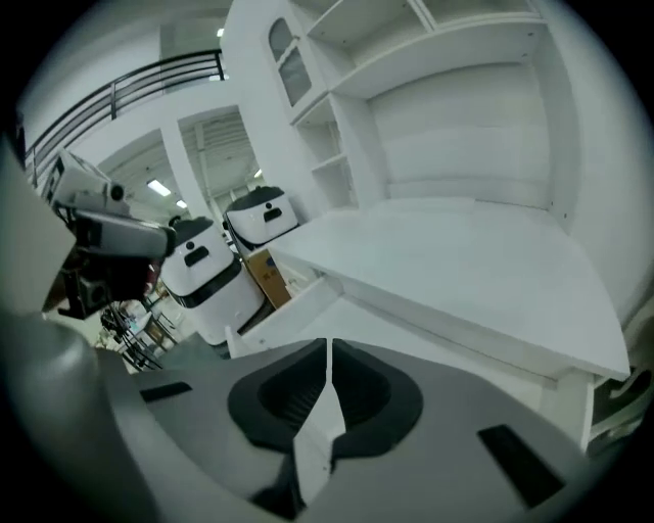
[INFO] the surface at (209,275) range from camera: 87.7 cm.
[INFO] the surface at (225,160) depth from viewpoint: 297.2 cm.
[INFO] less depth (the surface at (242,316) vs the surface at (384,141)): The surface at (384,141).
[INFO] larger camera distance the surface at (406,200) or the surface at (249,148): The surface at (249,148).
